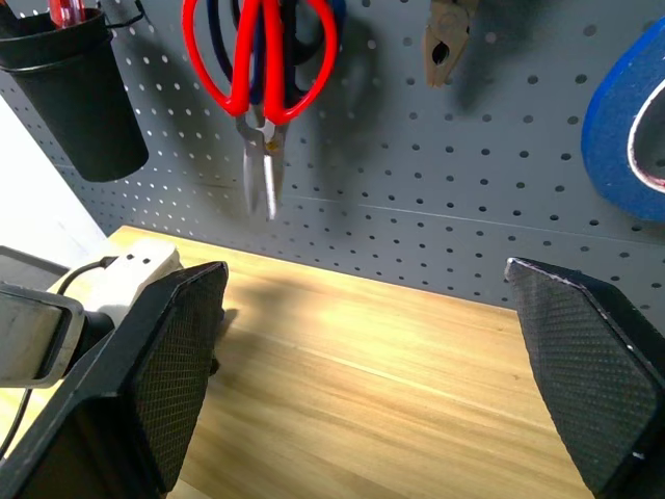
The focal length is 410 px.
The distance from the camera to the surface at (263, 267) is 45.9 cm.
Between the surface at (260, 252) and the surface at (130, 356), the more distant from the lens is the surface at (260, 252).
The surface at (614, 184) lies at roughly 23.5 cm from the camera.
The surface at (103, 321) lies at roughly 29.6 cm from the camera.
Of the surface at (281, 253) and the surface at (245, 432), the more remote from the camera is the surface at (281, 253).
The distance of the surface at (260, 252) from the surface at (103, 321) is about 23.6 cm.
